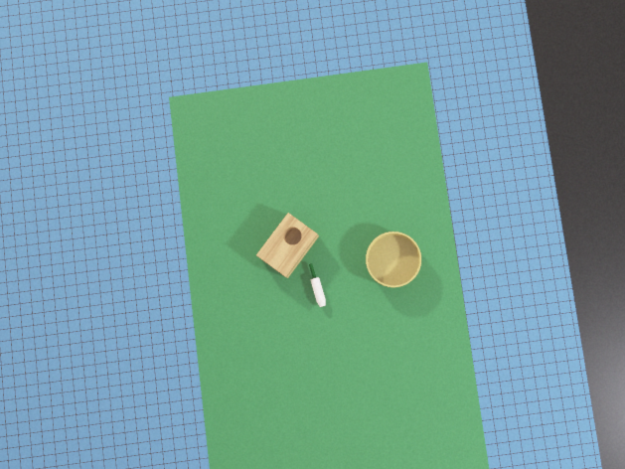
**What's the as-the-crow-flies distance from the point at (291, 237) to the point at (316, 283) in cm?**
6cm.

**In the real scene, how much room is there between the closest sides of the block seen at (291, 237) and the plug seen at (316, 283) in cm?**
1cm.

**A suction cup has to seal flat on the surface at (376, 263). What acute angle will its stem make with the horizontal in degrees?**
90 deg.

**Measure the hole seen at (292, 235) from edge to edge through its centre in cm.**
2cm.

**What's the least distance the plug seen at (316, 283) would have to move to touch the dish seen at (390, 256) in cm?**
6cm.

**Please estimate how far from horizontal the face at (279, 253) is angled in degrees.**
0 deg.

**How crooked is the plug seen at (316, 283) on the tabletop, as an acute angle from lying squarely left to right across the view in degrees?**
74 deg.

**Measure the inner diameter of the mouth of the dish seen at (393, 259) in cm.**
6cm.

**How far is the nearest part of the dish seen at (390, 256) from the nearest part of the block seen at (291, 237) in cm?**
6cm.

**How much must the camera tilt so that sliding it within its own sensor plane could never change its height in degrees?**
8 deg.

